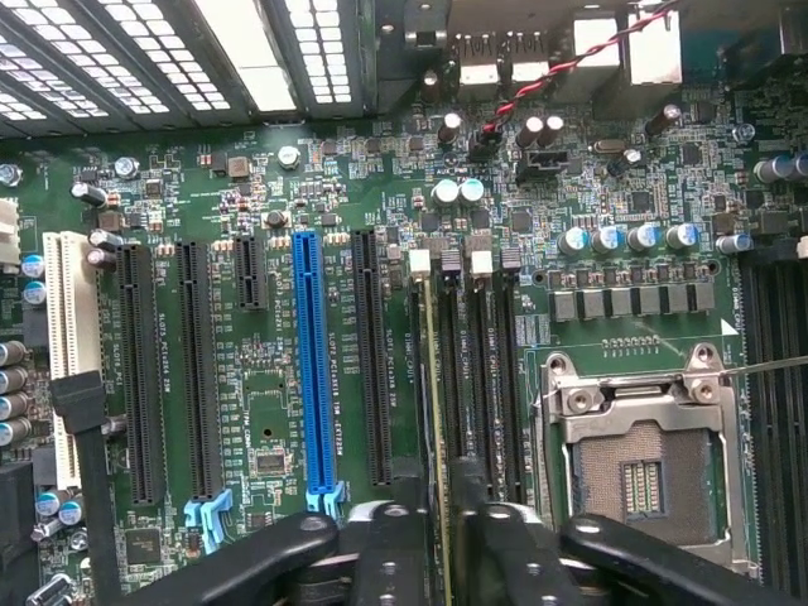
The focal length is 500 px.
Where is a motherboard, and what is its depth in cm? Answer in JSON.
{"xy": [278, 415], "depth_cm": 18.0}
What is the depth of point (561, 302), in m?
0.178
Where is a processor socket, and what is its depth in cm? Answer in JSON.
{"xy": [639, 466], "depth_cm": 18.1}
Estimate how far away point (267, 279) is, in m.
0.180
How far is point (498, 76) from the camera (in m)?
0.170
